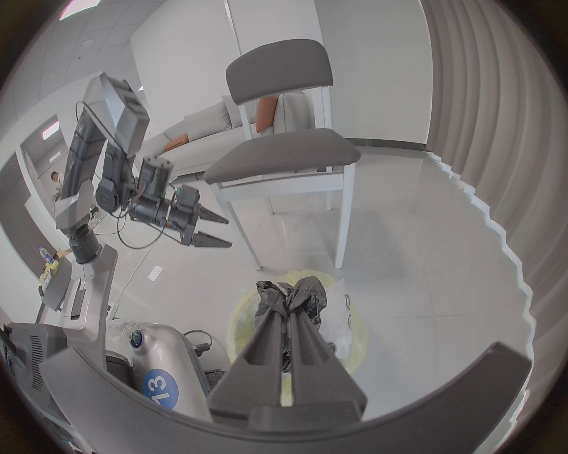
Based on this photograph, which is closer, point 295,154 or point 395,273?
point 295,154

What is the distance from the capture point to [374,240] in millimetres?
631

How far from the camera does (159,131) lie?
75.90 inches

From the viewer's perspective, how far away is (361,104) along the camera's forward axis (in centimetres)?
122.8

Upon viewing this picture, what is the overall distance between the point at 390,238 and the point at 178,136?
2.747 metres

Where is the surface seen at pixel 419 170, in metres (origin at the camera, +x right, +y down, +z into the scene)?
(1.172, -0.495, 1.008)

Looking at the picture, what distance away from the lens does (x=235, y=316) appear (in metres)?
0.282

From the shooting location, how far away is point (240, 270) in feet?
2.135

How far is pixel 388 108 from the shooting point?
1.149m

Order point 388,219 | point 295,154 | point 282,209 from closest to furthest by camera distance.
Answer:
point 295,154 < point 388,219 < point 282,209

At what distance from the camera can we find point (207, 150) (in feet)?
4.100

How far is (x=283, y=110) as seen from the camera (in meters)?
0.890

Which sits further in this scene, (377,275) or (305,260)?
(305,260)

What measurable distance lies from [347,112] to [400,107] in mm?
589

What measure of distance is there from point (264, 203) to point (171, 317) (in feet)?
2.704

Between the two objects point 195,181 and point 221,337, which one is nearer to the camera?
point 221,337

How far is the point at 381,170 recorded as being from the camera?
3.541ft

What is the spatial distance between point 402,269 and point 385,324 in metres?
0.233

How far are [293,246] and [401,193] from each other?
2.590 feet

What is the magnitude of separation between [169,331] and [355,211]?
2.980 feet

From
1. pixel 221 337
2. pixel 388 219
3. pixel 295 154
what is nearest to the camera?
pixel 295 154

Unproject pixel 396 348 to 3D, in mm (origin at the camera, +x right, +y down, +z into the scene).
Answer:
(345, 370, 323)

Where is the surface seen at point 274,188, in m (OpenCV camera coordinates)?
(-0.022, -0.093, 0.363)
